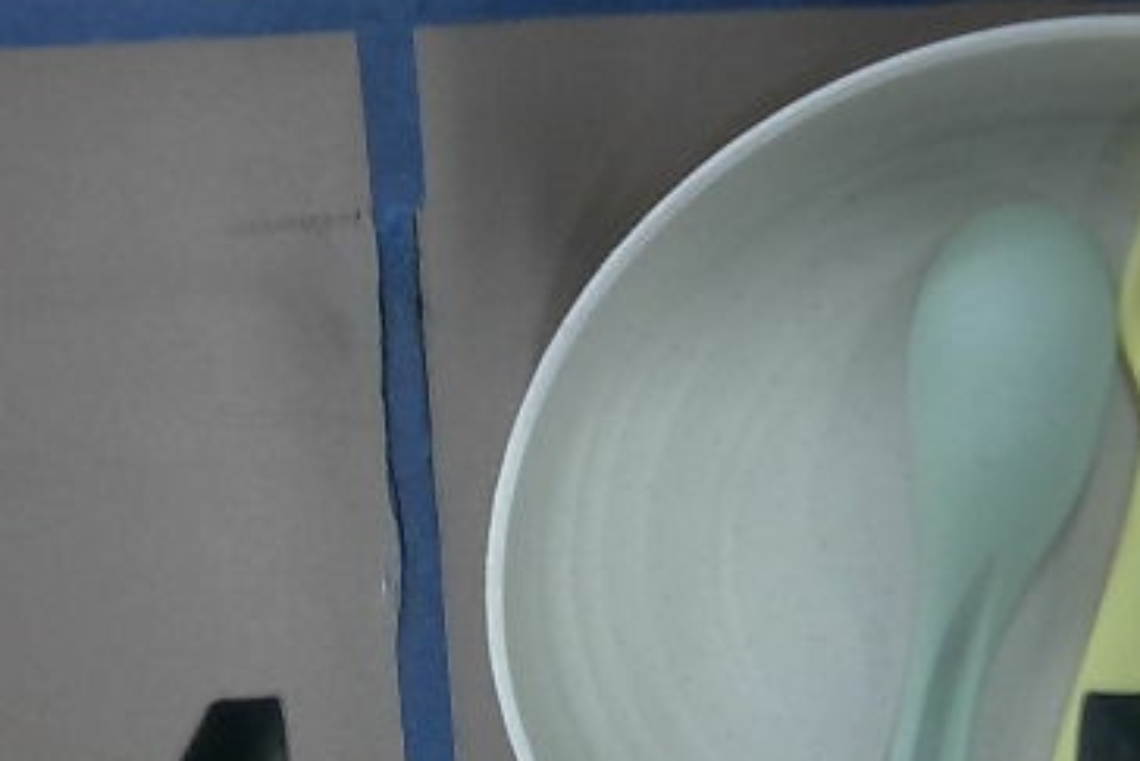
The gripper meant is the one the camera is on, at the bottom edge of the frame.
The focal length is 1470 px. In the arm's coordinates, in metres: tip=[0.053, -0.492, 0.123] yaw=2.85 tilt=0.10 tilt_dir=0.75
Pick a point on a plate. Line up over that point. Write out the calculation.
Plate: pixel (699, 537)
Where the gripper would land: (682, 418)
Error right in the image ≈ 0.003 m
Error up in the image ≈ -0.024 m
Image right, in the arm's axes = (cos(yaw), sin(yaw)) = (cos(2.85), sin(2.85)) = (-0.958, 0.287)
Image up, in the arm's axes = (-sin(yaw), cos(yaw)) = (-0.287, -0.958)
Move = error right × image right + error up × image up = 0.003 × (-0.958, 0.287) + (-0.024) × (-0.287, -0.958) = (0.004, 0.024) m
Target = tip + move = (0.053, -0.492) + (0.004, 0.024) = (0.057, -0.468) m
Distance to move = √(0.004² + 0.024²) = 0.024 m
Already lined up (within 0.02 m)? 0.024 ≥ 0.02, so no
